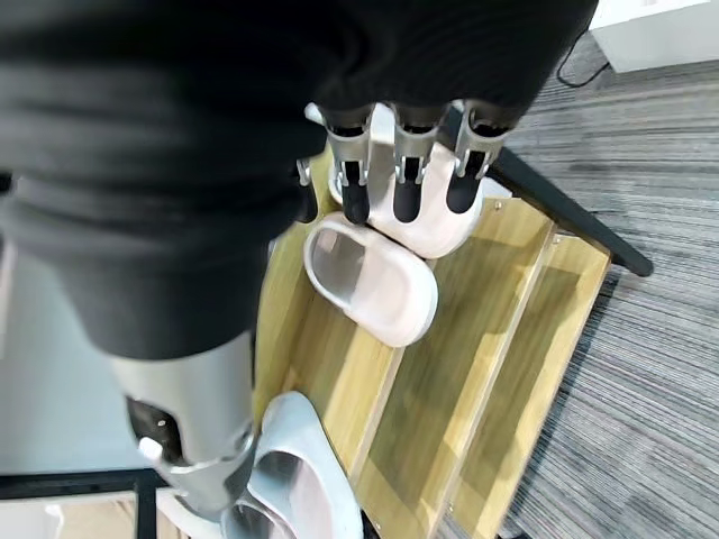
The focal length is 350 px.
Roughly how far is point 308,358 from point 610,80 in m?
0.754

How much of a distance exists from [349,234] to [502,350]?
0.247 metres

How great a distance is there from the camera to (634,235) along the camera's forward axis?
58.0cm

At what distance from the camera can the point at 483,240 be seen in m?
0.487

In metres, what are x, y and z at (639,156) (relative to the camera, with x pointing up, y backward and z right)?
(0.225, -0.591, 0.501)

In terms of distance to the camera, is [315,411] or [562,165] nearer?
[315,411]

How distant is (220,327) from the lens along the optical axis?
5.1cm

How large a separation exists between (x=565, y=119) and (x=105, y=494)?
3.288ft

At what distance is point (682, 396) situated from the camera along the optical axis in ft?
1.616

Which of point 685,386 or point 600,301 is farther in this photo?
point 600,301

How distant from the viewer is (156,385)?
5.0 centimetres

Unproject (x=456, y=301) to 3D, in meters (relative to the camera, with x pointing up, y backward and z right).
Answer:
(-0.018, -0.501, 0.161)

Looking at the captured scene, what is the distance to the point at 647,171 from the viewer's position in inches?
22.77

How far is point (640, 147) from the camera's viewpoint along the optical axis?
592mm

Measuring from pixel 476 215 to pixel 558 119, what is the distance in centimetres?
62.6

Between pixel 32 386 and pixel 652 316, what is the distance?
846mm

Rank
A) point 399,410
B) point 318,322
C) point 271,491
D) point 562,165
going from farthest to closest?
point 562,165
point 399,410
point 318,322
point 271,491

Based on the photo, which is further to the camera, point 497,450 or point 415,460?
point 497,450

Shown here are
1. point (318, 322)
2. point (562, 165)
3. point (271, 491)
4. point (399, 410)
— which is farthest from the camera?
point (562, 165)

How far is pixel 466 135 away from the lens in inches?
4.92

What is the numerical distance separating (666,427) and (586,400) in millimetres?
105

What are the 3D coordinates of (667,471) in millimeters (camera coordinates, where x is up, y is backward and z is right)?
(-258, -488, 457)

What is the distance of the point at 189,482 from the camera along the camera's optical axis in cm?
6.4
